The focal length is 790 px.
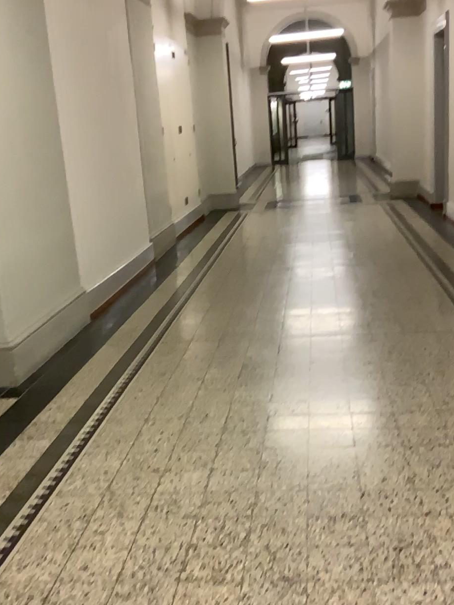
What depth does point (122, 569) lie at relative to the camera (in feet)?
8.39

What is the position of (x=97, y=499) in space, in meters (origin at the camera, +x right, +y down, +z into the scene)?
(-0.51, 0.77, 3.07)

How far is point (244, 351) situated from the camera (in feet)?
16.0

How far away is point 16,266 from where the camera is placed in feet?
15.6

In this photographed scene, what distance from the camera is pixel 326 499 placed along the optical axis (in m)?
2.94

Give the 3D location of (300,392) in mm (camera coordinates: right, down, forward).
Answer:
(385, 470, 4115)

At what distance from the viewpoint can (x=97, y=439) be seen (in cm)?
366

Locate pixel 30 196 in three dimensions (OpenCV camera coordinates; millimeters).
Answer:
(-1238, -670, 4961)

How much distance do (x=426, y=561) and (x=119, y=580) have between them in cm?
97

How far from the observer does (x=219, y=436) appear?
3603 millimetres

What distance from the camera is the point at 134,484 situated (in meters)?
3.17

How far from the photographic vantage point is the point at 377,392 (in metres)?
4.06

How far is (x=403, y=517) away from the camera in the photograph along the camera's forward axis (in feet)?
9.10
